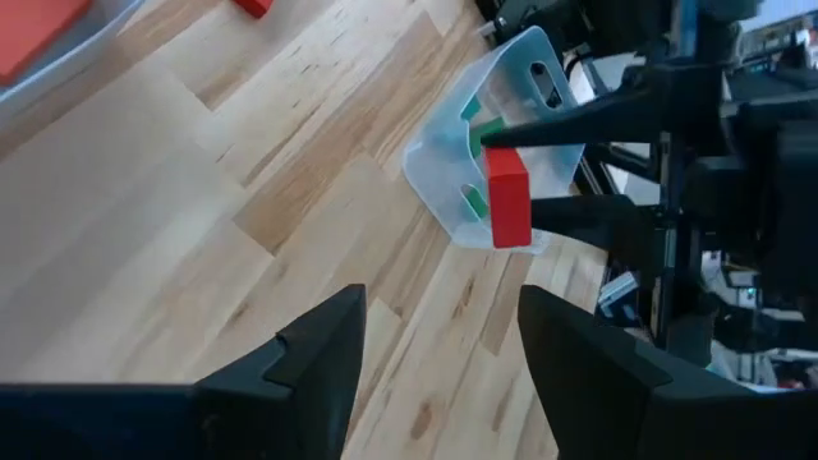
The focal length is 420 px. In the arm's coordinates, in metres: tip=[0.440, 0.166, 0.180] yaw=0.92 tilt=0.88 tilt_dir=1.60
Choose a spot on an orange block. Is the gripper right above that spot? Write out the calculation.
Orange block: pixel (30, 36)
Spot straight below the gripper: (212, 303)
Offset right in the image ≈ -0.094 m
Offset up in the image ≈ 0.122 m
Image right, in the arm's axes = (cos(yaw), sin(yaw)) = (cos(0.92), sin(0.92)) = (0.606, 0.796)
Image up, in the arm's axes = (-sin(yaw), cos(yaw)) = (-0.796, 0.606)
Move = offset right × image right + offset up × image up = -0.094 × (0.606, 0.796) + 0.122 × (-0.796, 0.606) = (-0.154, -0.001) m
Goal = tip + move = (0.440, 0.166) + (-0.154, -0.001) = (0.286, 0.165) m
Distance to move = √((-0.154)² + (-0.001)²) = 0.154 m
Lined up (within 0.02 m)? 0.154 ≥ 0.02, so no
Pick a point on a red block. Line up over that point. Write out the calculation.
Red block: pixel (509, 193)
Spot straight below the gripper: (212, 303)
Offset right in the image ≈ 0.067 m
Offset up in the image ≈ 0.047 m
Image right, in the arm's axes = (cos(yaw), sin(yaw)) = (cos(0.92), sin(0.92)) = (0.606, 0.796)
Image up, in the arm's axes = (-sin(yaw), cos(yaw)) = (-0.796, 0.606)
Move = offset right × image right + offset up × image up = 0.067 × (0.606, 0.796) + 0.047 × (-0.796, 0.606) = (0.003, 0.082) m
Goal = tip + move = (0.440, 0.166) + (0.003, 0.082) = (0.443, 0.248) m
Distance to move = √(0.003² + 0.082²) = 0.082 m
Lined up already (within 0.02 m)? 0.082 ≥ 0.02, so no
